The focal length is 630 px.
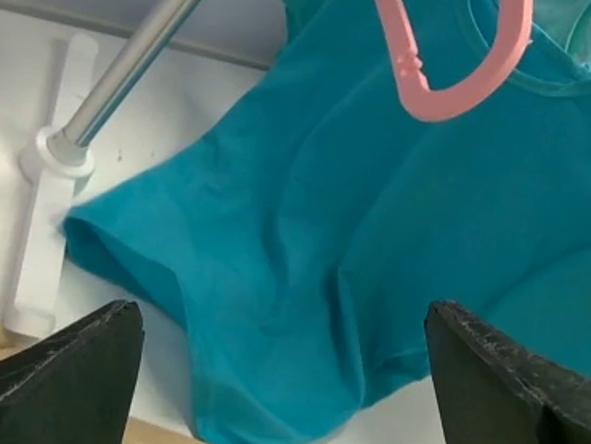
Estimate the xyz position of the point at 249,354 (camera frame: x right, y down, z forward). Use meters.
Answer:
(-0.040, 0.115, 0.544)

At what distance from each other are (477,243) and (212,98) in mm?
411

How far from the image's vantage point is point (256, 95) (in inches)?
26.15

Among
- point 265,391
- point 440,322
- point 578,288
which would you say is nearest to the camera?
point 440,322

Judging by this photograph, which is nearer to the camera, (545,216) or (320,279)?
(545,216)

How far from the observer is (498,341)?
0.364 feet

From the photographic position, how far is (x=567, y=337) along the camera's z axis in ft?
1.56

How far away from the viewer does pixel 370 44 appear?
0.60 m

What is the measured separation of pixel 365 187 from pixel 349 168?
0.03m

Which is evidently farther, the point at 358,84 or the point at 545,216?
the point at 358,84

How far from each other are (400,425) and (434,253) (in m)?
0.20

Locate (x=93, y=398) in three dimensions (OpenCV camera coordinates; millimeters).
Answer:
(-37, 33, 116)

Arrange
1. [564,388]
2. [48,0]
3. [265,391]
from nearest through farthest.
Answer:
[564,388]
[265,391]
[48,0]

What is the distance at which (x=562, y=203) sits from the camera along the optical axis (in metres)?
0.49

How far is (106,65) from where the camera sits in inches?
27.41

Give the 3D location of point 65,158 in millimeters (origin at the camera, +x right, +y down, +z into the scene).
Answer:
(-192, -52, 527)

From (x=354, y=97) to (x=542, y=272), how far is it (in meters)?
0.24

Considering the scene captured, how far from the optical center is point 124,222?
1.823ft

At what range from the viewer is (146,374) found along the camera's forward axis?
0.48m

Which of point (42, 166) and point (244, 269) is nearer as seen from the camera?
point (42, 166)

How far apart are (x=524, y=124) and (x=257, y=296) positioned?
0.910 ft

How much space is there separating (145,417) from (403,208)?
0.28 metres

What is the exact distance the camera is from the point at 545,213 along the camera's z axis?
19.77 inches
